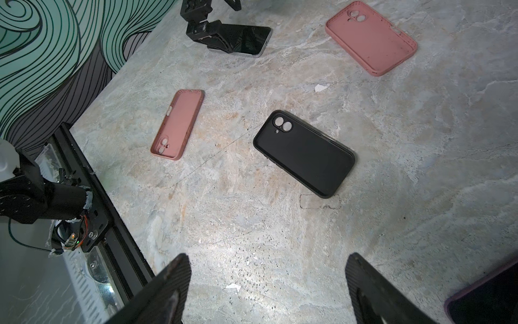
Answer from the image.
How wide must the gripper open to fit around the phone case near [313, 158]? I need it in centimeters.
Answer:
~7.8 centimeters
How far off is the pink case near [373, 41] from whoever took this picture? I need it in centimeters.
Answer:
~30.7 centimeters
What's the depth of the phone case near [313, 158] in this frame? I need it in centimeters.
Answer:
~27.5 centimeters
